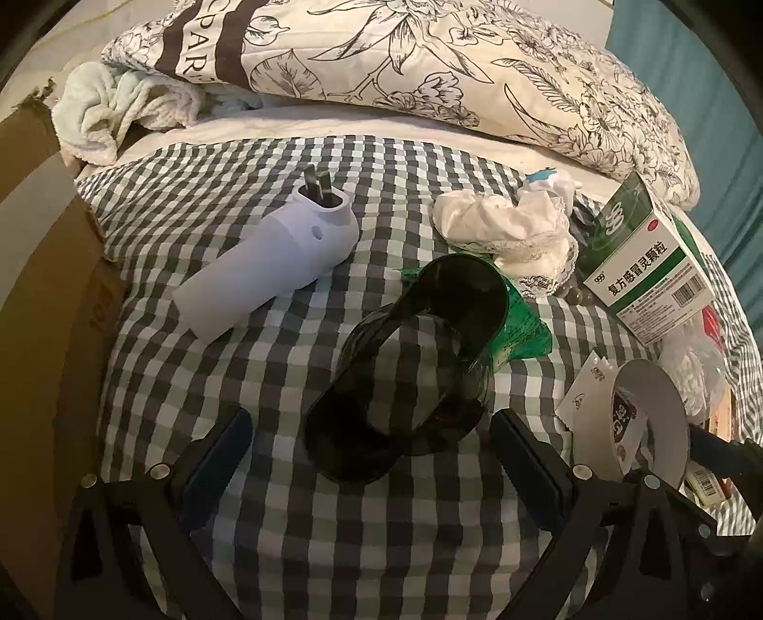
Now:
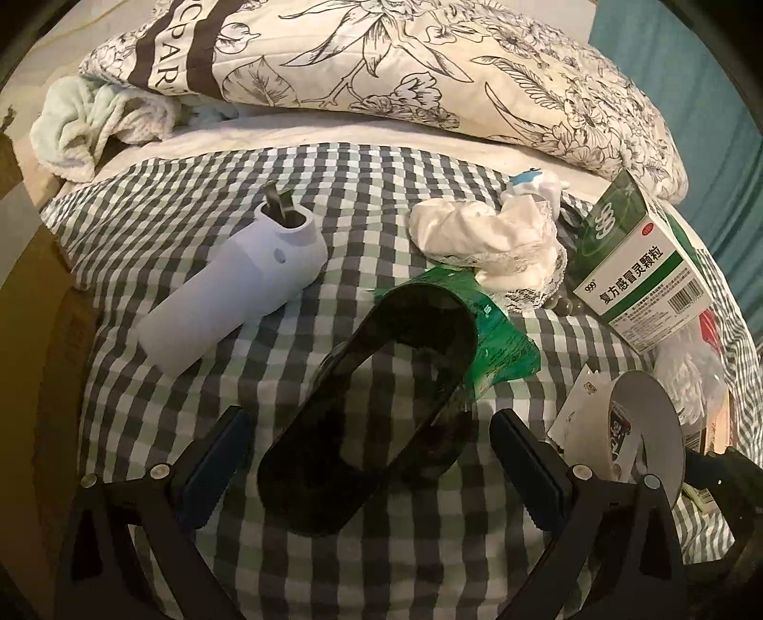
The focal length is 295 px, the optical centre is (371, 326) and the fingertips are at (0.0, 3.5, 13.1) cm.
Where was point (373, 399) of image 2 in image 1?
[401, 367]
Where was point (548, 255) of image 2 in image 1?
[560, 246]
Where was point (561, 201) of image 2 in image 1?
[574, 200]
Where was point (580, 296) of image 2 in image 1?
[589, 287]
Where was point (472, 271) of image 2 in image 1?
[491, 257]
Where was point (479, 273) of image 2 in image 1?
[498, 259]
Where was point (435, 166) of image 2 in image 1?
[456, 161]
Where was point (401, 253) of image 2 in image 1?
[425, 239]
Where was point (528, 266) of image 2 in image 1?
[542, 254]
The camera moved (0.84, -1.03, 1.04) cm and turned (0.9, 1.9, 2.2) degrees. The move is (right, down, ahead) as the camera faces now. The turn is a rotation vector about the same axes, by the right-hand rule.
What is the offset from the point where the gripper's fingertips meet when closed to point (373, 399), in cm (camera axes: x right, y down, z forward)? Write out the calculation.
Match in image 1: (401, 367)
Lens distortion: small
With the camera's turn undone = (401, 367) rotated by (-0.9, -1.9, -2.2) degrees = (393, 371)
Parallax in y = 371 - 399 = -28 px
Pixels from centre = 371 - 326 = 45 px
Depth = (focal length · move down - pixels from centre · move ahead) / parallax = (295 · (-1.03) - 45 · 1.04) / (-28) = (-303.85 - 46.8) / (-28) = -350.65 / (-28) = 12.5 cm
Right of the camera = (x - centre x) · depth / focal length = (373 - 371) · 12.5 / 295 = 0.1 cm
Down from the camera = (y - centre y) · depth / focal length = (399 - 326) · 12.5 / 295 = 3.1 cm
Offset = (right, down, depth) - fingertips = (0.1, 3.1, 12.5) - (0.0, 3.5, 13.1) = (0.1, -0.4, -0.6) cm
Between the fingers? yes
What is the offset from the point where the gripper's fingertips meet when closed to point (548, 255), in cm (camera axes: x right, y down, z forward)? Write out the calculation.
Match in image 1: (560, 246)
Lens distortion: too large to triangulate
Depth ≈ 13.9 cm
Right of the camera ≈ 9.9 cm
Down from the camera ≈ -3.9 cm
Offset = (right, down, depth) - fingertips = (9.9, -3.9, 13.9) - (0.0, 3.5, 13.1) = (9.9, -7.4, 0.8) cm
Between the fingers? no
